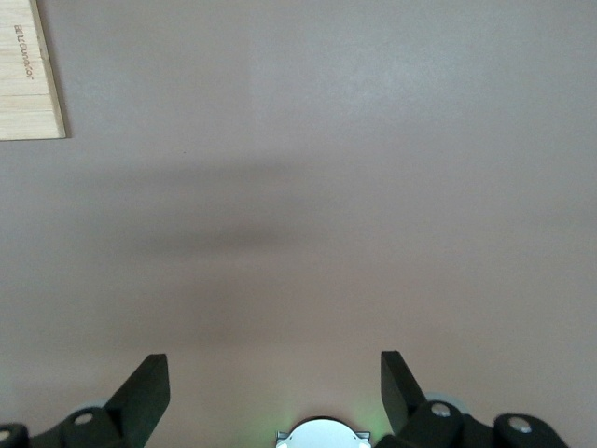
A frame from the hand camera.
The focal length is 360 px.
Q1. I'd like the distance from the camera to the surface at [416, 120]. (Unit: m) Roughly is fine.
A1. about 0.54 metres

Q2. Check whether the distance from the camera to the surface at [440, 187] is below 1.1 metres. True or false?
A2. true

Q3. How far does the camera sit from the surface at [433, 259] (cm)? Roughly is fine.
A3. about 60 centimetres

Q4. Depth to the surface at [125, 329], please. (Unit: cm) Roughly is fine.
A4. about 67 centimetres

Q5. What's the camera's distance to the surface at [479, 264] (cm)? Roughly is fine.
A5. about 60 centimetres

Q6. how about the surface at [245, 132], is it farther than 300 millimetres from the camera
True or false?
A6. true

